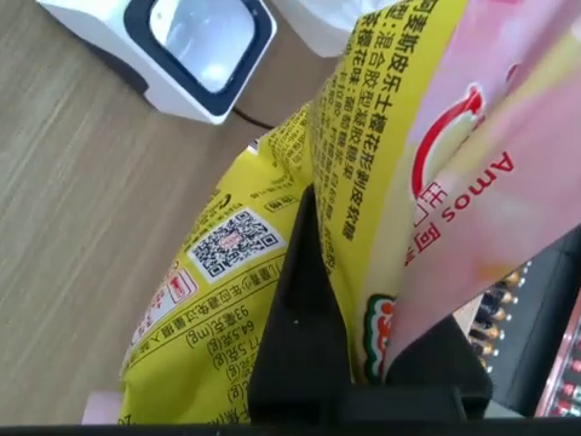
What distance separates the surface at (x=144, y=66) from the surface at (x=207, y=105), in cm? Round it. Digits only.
5
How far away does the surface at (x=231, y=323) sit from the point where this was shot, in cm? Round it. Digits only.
10
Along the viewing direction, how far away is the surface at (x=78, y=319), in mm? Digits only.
317
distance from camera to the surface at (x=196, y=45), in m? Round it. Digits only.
0.24
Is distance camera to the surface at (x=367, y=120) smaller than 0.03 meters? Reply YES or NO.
NO
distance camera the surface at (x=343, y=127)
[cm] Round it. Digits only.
7
